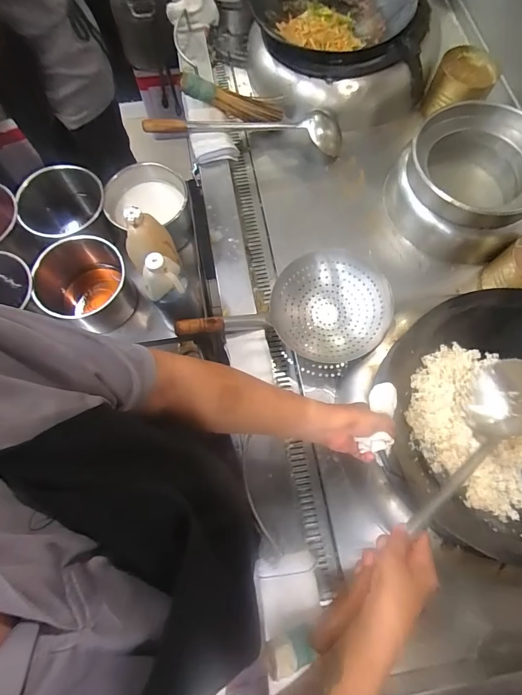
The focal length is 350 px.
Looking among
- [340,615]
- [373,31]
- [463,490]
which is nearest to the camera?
[340,615]

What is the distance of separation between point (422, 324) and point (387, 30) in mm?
937

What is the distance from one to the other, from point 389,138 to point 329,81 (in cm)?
21.9

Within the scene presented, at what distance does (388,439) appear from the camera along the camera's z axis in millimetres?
530

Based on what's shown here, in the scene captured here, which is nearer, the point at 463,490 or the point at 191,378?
the point at 191,378

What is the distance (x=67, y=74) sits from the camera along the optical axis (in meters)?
0.794

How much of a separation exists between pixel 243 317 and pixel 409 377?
1.123ft

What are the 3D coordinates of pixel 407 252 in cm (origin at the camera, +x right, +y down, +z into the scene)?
(37.6, -24.4, 90.5)

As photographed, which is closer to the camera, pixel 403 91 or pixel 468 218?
pixel 468 218

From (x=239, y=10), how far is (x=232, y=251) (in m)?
0.820

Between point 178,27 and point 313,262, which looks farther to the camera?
point 178,27

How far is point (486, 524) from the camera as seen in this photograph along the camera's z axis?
0.566m

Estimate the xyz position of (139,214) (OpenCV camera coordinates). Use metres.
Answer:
(-0.206, -0.226, 0.597)

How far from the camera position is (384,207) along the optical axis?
0.928 metres

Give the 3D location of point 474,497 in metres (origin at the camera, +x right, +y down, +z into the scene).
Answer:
(0.357, 0.252, 0.591)

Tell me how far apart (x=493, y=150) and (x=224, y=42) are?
869mm

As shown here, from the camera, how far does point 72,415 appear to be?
0.256m

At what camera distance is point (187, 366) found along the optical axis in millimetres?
428

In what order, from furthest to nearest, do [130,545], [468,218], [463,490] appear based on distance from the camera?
[468,218]
[463,490]
[130,545]

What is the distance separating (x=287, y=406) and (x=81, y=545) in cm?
30.5

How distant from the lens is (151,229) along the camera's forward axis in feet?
2.104

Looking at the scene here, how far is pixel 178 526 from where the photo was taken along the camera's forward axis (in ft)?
0.899

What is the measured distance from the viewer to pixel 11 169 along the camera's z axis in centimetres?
156.4
